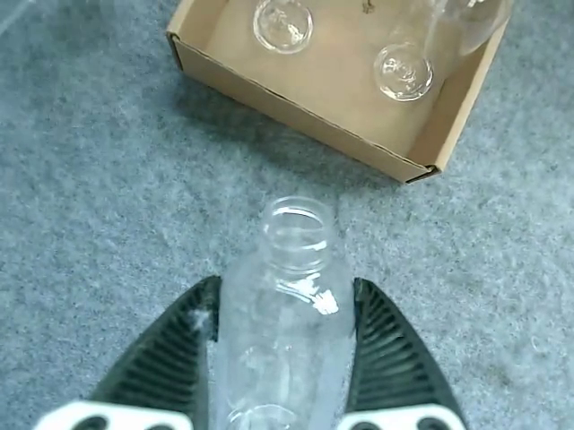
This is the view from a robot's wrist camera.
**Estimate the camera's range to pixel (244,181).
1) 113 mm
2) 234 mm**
2

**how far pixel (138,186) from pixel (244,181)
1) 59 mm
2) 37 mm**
1

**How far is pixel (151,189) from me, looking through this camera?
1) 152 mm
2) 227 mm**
2

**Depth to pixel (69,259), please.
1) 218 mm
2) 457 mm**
1

